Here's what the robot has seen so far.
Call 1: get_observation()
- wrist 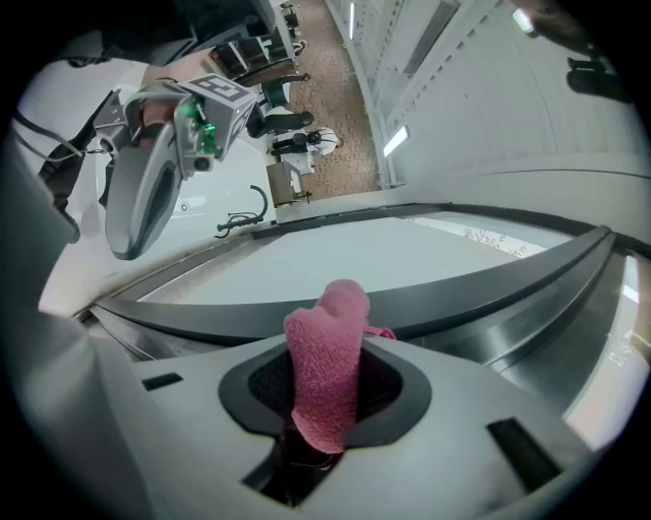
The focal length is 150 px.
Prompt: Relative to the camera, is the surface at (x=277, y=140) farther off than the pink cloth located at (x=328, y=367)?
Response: yes

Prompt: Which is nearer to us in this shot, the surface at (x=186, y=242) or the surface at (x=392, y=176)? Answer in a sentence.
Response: It's the surface at (x=186, y=242).

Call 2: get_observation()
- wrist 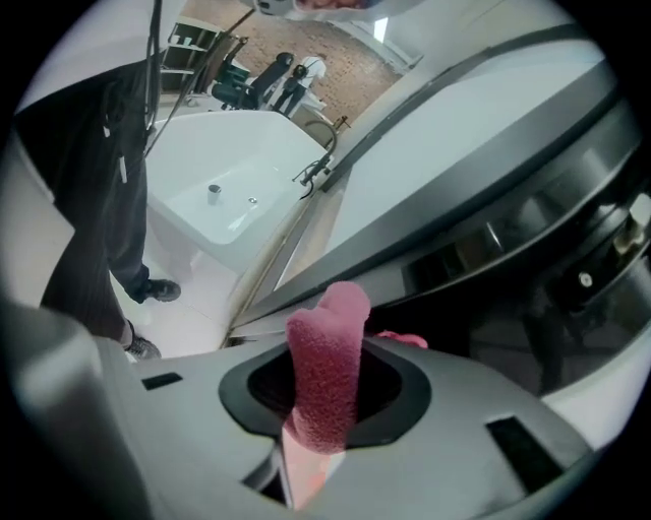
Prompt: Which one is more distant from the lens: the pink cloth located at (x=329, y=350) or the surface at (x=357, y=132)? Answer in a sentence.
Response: That would be the surface at (x=357, y=132).

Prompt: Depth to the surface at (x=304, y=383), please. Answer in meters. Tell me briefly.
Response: Close to 0.07m.

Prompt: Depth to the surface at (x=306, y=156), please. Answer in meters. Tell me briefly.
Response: Estimated at 1.19m.

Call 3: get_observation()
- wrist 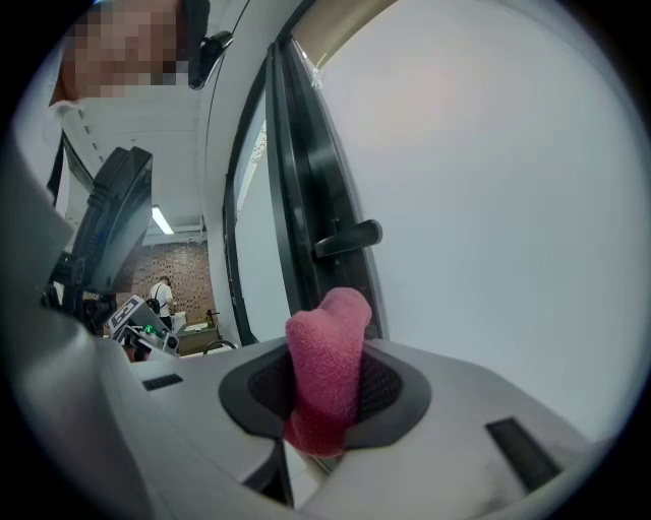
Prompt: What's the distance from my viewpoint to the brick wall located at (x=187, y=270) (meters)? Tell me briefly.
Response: Looks like 2.60m.

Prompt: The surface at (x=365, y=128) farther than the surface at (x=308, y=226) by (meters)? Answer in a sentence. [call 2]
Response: It's 0.52m deeper.

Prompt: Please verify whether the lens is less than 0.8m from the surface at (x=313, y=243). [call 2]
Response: no

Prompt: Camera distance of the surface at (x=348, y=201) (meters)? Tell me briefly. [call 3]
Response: 0.23m.

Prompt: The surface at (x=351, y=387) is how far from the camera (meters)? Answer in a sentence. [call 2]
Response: That's 0.07m.

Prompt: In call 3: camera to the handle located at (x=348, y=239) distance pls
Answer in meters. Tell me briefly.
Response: 0.16m, roughly.

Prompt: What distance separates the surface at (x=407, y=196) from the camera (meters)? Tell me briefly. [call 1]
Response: 2.26m from the camera.

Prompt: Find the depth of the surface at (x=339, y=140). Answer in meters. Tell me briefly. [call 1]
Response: Looks like 3.00m.

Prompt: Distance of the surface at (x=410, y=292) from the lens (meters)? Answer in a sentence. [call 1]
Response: It's 0.15m away.

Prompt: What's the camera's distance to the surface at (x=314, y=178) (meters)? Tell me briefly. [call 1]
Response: Around 3.33m.

